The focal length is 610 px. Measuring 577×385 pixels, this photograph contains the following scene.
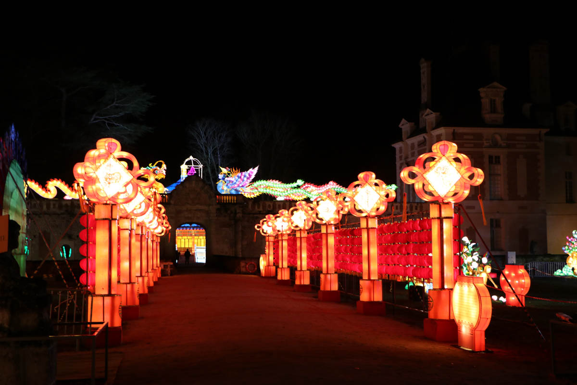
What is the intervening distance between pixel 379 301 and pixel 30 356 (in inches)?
435

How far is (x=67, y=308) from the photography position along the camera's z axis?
35.0ft

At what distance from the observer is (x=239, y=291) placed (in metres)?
21.9

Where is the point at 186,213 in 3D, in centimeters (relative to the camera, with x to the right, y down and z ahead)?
(-718, 151, 4328)

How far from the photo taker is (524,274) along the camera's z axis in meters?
19.1

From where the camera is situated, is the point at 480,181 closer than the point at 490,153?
Yes

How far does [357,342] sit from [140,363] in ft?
12.5

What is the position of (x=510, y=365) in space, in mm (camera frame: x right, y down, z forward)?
(3277, 2547, 9031)

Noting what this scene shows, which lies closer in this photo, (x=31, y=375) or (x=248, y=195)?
(x=31, y=375)

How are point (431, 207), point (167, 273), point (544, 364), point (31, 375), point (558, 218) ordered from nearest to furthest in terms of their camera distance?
point (31, 375)
point (544, 364)
point (431, 207)
point (167, 273)
point (558, 218)

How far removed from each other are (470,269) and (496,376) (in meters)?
14.0

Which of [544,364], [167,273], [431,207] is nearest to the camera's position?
[544,364]

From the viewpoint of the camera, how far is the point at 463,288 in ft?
33.8

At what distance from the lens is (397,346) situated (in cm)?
1058

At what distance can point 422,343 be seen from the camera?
435 inches

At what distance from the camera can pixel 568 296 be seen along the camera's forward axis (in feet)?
76.5

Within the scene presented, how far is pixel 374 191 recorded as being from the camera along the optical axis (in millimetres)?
16234

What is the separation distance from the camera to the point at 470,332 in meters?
10.1

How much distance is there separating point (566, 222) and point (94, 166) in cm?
3840

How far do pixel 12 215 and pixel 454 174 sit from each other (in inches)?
512

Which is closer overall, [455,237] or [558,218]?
[455,237]

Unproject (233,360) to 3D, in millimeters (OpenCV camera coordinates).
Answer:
(-788, 2425, 8844)

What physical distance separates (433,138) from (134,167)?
30422 millimetres
